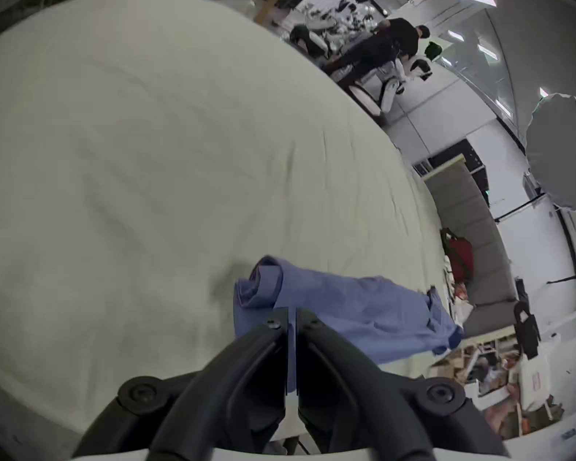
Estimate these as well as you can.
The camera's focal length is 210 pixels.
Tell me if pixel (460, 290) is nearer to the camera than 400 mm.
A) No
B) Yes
A)
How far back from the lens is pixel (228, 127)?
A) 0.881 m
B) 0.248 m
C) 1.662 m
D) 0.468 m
B)
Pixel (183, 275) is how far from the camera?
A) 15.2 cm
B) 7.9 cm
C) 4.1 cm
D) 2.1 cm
A)
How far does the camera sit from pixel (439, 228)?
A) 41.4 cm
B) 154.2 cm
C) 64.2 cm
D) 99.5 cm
D)
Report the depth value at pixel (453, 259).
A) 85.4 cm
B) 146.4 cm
A)
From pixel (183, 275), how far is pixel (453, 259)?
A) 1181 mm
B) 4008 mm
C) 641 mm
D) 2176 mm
A)
